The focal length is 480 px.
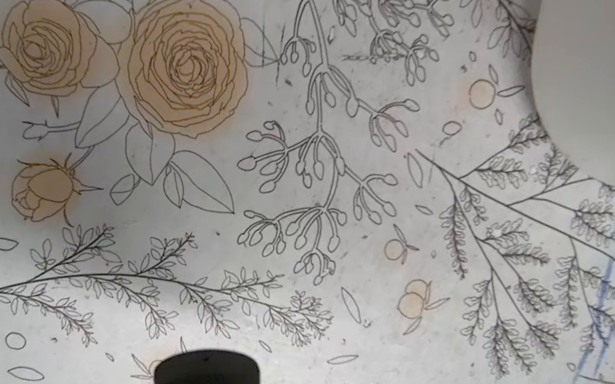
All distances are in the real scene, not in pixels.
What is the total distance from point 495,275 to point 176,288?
0.111m

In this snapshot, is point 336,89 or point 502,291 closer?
point 336,89

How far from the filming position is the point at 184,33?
0.462ft

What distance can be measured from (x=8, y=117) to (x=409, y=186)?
12.9 centimetres

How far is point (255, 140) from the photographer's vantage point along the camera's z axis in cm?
15.2

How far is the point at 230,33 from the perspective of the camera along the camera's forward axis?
0.145m

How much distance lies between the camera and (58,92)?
0.431ft

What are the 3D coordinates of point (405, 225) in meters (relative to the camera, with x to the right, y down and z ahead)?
(0.031, 0.011, 0.172)

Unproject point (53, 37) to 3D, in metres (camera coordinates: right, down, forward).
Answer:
(-0.074, -0.043, 0.129)

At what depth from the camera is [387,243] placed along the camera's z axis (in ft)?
0.562

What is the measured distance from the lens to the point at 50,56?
0.129 m

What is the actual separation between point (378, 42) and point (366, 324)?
0.288 ft

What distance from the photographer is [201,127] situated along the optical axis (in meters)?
0.146

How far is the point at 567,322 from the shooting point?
198 mm

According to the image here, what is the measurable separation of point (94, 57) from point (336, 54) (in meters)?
0.074

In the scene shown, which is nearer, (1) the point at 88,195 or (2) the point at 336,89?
(1) the point at 88,195

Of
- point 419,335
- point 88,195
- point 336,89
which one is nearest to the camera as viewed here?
point 88,195

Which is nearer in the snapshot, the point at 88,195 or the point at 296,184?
the point at 88,195

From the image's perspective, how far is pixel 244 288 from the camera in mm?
158

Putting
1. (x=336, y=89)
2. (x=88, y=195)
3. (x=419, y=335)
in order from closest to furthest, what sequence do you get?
1. (x=88, y=195)
2. (x=336, y=89)
3. (x=419, y=335)

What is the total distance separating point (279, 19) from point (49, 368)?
5.02 inches

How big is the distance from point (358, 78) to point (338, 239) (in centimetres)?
4.9

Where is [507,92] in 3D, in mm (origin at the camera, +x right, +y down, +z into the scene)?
(62, -30, 176)
